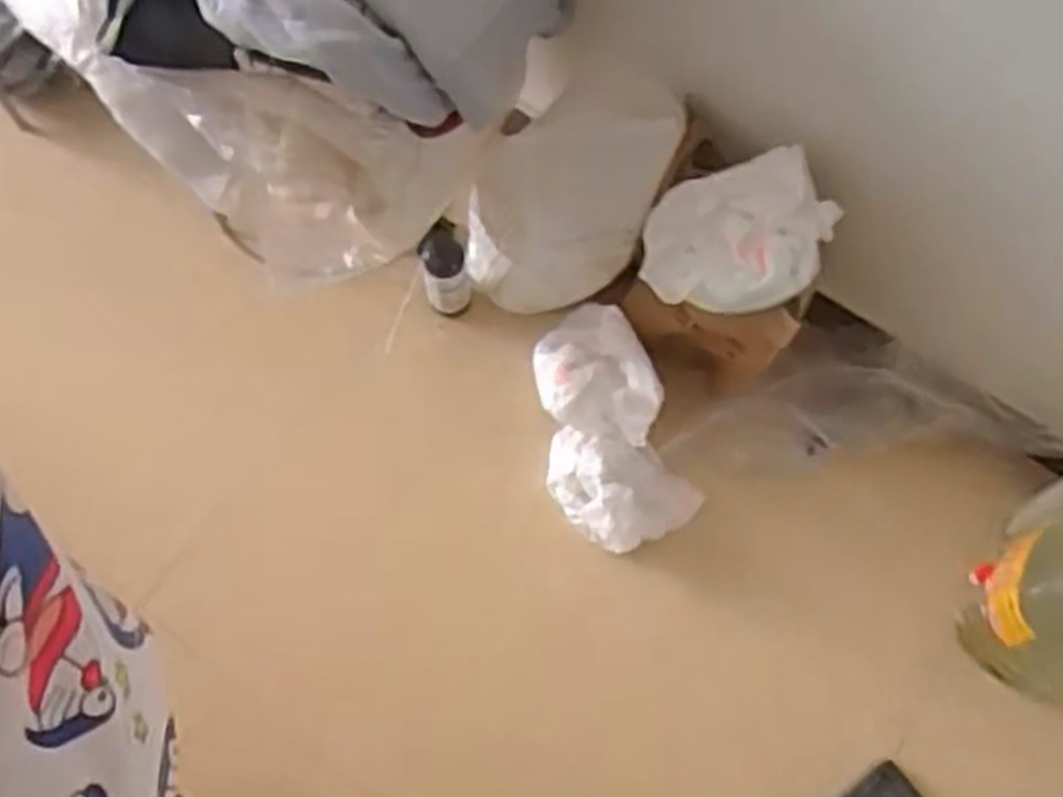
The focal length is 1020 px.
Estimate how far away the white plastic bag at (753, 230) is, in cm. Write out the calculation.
Edge pixels: (642, 231), (834, 231)
Physical span ≈ 21.2 cm
Span in the image = 834 − 642 = 192 px
Depth = focal length × physical span / span in the image = 1020 × 21.2 / 192 = 112.6 cm
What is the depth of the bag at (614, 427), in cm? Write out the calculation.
Edge pixels: (568, 312), (650, 543)
Physical span ≈ 31.6 cm
Span in the image = √((650 − 568)² + (543 − 312)²) = 245 px
Depth = focal length × physical span / span in the image = 1020 × 31.6 / 245 = 131.6 cm
